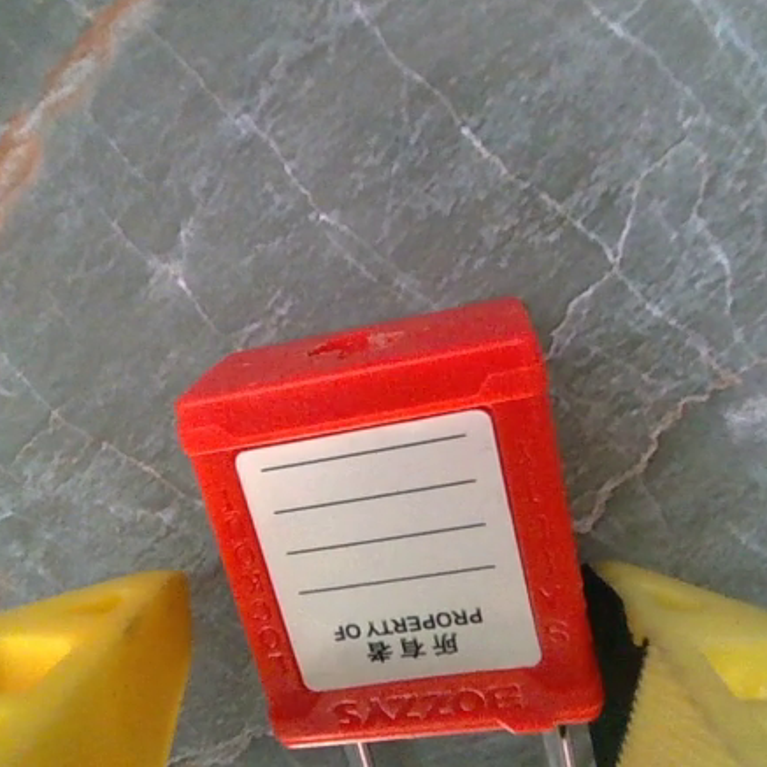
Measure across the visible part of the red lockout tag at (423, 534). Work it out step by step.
Physical size ~ 3.7 cm
Opposite edges: (228, 574), (565, 506)
Size in pixels = sqrt((565 - 228)**2 + (574 - 506)**2) = 344 px
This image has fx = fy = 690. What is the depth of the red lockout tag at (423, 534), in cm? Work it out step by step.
Depth = focal length * physical size / size in pixels = 690 * 3.7 / 344 = 7.4 cm
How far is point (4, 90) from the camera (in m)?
0.086
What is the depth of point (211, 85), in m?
0.082
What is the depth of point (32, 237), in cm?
9.0
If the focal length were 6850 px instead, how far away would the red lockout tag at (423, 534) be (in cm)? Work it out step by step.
Depth = focal length * physical size / size in pixels = 6850 * 3.7 / 344 = 73.7 cm
